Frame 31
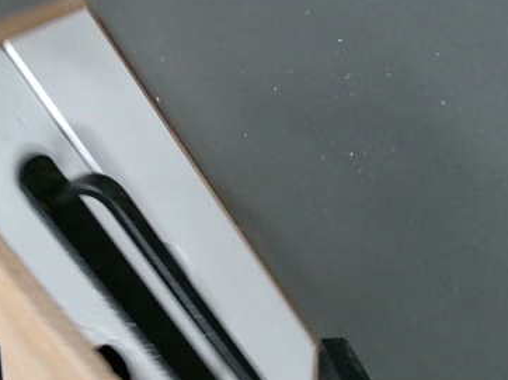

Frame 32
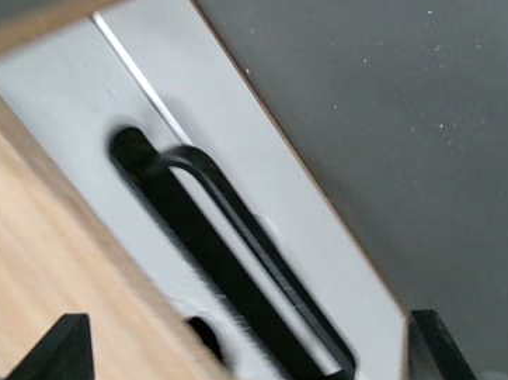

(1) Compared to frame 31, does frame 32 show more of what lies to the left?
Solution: Yes
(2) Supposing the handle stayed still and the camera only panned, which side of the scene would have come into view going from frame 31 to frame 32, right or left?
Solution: Left
